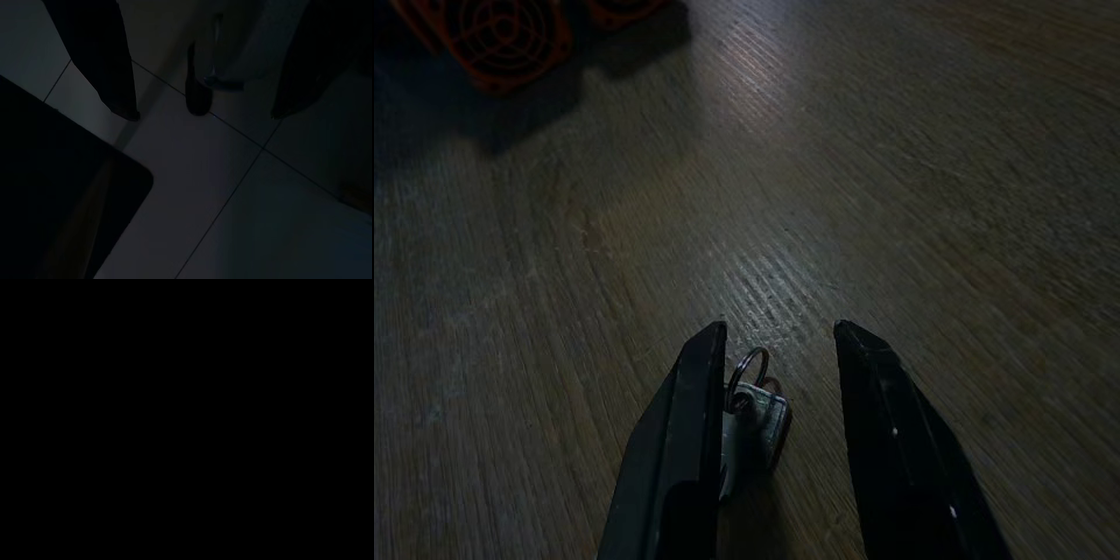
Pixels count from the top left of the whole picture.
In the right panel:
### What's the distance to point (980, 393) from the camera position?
about 11.2 cm

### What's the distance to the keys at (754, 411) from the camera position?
about 12.1 cm

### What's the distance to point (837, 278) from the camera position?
about 13.8 cm

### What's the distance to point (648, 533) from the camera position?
about 6.1 cm

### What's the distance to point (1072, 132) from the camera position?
about 14.7 cm

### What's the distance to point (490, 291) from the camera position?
about 16.8 cm

